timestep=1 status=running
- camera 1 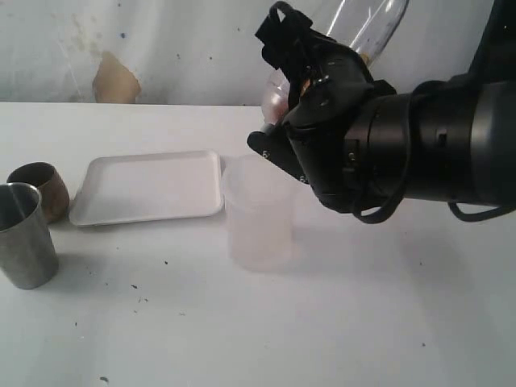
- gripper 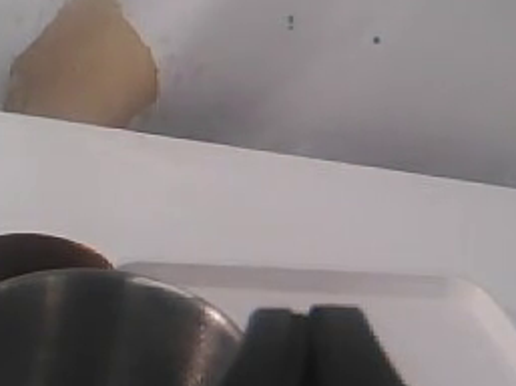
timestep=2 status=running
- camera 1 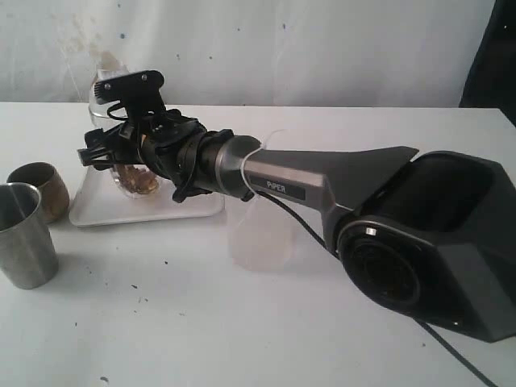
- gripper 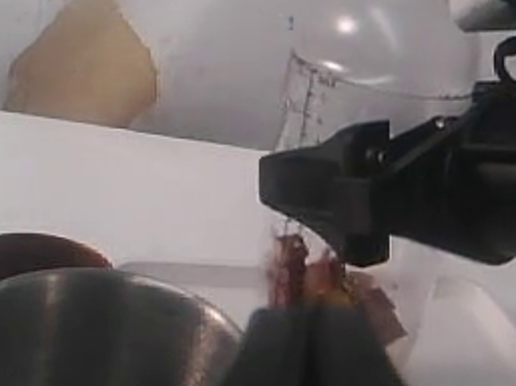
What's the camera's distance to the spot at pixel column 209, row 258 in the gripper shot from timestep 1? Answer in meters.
The spot at pixel column 209, row 258 in the gripper shot from timestep 1 has a depth from the camera of 0.617 meters.
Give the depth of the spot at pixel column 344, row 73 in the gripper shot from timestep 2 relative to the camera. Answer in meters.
The spot at pixel column 344, row 73 in the gripper shot from timestep 2 is at a depth of 0.406 meters.
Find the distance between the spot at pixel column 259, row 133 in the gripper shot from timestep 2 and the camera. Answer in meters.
From where the picture was taken, the spot at pixel column 259, row 133 in the gripper shot from timestep 2 is about 0.832 meters away.
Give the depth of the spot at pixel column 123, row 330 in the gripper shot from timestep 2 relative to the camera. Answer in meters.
The spot at pixel column 123, row 330 in the gripper shot from timestep 2 sits 0.341 meters from the camera.
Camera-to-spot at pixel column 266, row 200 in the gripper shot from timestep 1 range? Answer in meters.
As far as I can tell, the spot at pixel column 266, row 200 in the gripper shot from timestep 1 is 0.712 meters from the camera.
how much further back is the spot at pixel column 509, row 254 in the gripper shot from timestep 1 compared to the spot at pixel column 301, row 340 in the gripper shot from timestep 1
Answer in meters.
Depth-wise, the spot at pixel column 509, row 254 in the gripper shot from timestep 1 exceeds the spot at pixel column 301, row 340 in the gripper shot from timestep 1 by 0.596 meters.
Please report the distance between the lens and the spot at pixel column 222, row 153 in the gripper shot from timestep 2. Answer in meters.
Looking through the camera, the spot at pixel column 222, row 153 in the gripper shot from timestep 2 is about 0.778 meters away.
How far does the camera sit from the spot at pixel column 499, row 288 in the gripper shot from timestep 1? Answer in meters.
The distance between the lens and the spot at pixel column 499, row 288 in the gripper shot from timestep 1 is 0.650 meters.
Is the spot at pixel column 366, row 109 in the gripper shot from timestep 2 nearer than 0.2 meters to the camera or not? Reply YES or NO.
NO.
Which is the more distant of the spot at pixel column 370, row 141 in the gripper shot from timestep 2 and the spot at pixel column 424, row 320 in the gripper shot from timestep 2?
In terms of distance to the camera, between the spot at pixel column 370, row 141 in the gripper shot from timestep 2 and the spot at pixel column 424, row 320 in the gripper shot from timestep 2 the larger belongs to the spot at pixel column 424, row 320 in the gripper shot from timestep 2.
